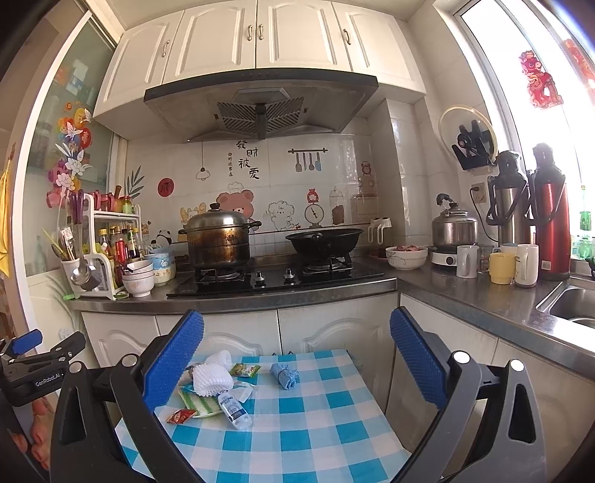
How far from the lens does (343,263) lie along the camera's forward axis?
3.109 ft

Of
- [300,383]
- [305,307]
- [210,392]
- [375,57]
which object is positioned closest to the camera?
[210,392]

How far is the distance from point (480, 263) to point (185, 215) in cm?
131.4

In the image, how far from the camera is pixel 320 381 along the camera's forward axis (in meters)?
0.53

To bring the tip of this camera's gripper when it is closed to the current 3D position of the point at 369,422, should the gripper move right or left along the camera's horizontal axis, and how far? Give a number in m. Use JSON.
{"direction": "right", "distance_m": 0.145}

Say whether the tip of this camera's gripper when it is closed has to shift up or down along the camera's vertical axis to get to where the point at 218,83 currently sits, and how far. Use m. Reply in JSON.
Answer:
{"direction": "up", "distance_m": 0.593}

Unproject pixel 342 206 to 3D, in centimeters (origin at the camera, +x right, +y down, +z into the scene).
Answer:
(23.3, -21.8, 121.3)

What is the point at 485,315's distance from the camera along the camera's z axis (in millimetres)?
333

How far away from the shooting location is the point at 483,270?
1.807ft

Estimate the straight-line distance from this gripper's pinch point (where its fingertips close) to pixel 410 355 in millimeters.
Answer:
66

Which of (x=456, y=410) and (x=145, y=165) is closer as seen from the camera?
(x=456, y=410)

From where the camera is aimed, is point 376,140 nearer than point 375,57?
No

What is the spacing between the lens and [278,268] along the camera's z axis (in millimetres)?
1012

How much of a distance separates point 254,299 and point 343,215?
2.488 ft

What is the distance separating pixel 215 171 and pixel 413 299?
1.08 meters

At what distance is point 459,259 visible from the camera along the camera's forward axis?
1.947 feet

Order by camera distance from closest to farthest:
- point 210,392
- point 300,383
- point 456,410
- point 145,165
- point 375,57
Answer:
point 456,410
point 210,392
point 300,383
point 375,57
point 145,165

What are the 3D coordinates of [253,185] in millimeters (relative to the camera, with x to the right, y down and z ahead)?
(-238, -312, 1142)

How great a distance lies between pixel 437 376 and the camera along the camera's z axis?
0.205 ft

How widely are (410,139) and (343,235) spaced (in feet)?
2.14

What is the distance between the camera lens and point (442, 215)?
73.7cm

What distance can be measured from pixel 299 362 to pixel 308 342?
0.09 m

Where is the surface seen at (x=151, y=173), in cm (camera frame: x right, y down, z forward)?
(-83.0, -41.2, 105.3)

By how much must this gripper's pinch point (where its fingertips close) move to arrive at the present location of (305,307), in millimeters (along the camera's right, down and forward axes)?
(18, 151, 554)

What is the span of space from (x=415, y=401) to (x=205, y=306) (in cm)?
75.4

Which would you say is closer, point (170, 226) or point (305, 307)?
point (305, 307)

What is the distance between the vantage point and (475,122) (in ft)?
2.13
